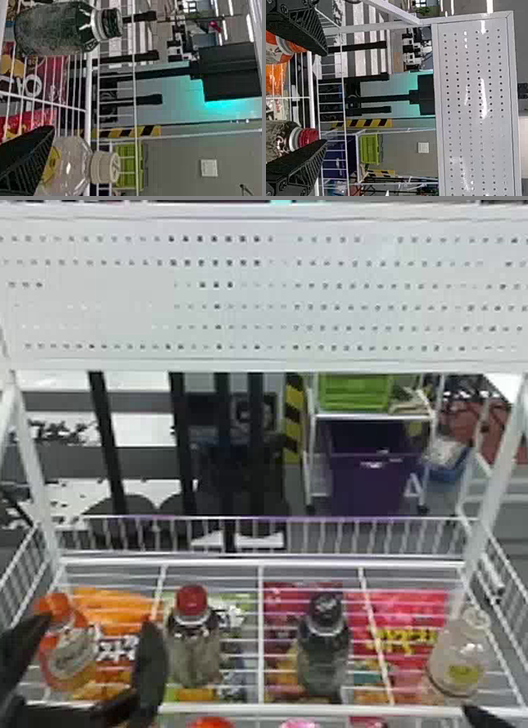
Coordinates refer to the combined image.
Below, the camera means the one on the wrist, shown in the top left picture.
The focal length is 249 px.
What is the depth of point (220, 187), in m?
1.792
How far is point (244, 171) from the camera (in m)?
1.785
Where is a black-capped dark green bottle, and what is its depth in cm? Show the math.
Pixel: (52, 28)
Endpoints: (14, 28), (122, 28)
Apparent span = 122 - 14 = 108 px
Physical span ~ 13.5 cm
Distance from the camera = focal length * physical span / apparent span = 249 * 13.5 / 108 = 31.1 cm
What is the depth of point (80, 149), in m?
0.254
